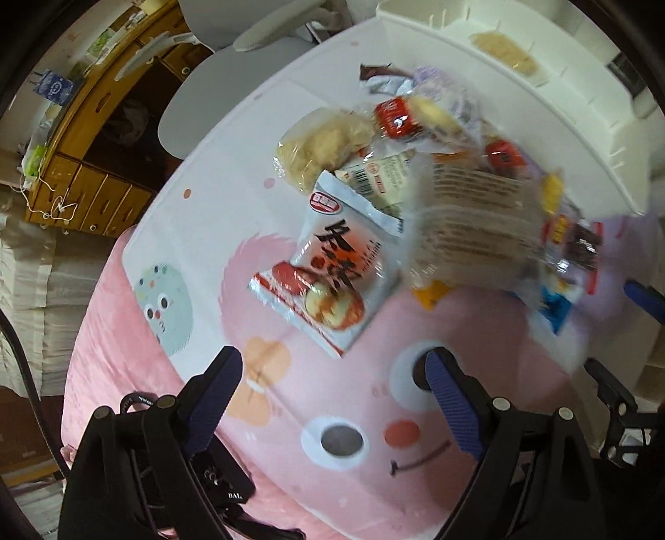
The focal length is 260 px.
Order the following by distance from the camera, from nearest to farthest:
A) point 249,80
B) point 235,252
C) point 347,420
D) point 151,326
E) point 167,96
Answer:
point 347,420
point 235,252
point 151,326
point 249,80
point 167,96

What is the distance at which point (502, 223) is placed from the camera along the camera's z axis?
0.448 feet

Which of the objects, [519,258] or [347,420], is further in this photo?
[347,420]

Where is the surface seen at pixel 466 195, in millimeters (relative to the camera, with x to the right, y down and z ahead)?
(88, -56, 144)

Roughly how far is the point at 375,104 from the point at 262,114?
5.10 inches

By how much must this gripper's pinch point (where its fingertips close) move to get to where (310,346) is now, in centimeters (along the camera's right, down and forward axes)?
(-1.9, 2.3, 9.4)

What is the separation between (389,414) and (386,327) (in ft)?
0.270

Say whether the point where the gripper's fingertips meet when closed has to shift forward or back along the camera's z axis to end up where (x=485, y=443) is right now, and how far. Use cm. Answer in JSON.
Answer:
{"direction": "back", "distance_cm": 7.4}

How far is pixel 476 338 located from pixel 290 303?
0.525 feet

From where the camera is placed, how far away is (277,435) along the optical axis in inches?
8.99

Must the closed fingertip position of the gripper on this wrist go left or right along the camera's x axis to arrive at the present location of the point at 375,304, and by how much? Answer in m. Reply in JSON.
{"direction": "right", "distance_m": 0.033}

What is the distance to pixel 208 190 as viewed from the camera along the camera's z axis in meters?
0.255

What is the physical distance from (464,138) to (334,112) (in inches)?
4.51

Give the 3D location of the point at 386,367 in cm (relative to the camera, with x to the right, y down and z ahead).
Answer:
(4.8, 7.4, 21.0)

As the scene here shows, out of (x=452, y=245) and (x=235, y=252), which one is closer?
(x=452, y=245)

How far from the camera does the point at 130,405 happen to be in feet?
1.399

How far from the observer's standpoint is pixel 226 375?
0.096 metres

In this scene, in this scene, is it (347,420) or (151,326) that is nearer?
(347,420)

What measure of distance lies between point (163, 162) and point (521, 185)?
1.579 meters

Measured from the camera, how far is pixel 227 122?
256 mm

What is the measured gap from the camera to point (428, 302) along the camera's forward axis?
190 mm

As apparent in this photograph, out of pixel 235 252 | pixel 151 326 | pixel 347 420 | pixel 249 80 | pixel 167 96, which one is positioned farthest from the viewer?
pixel 167 96

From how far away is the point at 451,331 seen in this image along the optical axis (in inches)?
7.84

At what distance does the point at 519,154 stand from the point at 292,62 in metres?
0.293

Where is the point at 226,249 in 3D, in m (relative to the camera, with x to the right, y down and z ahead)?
(-0.107, -0.033, 0.245)

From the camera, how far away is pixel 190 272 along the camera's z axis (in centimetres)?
25.5

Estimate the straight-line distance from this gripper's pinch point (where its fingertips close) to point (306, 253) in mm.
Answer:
74
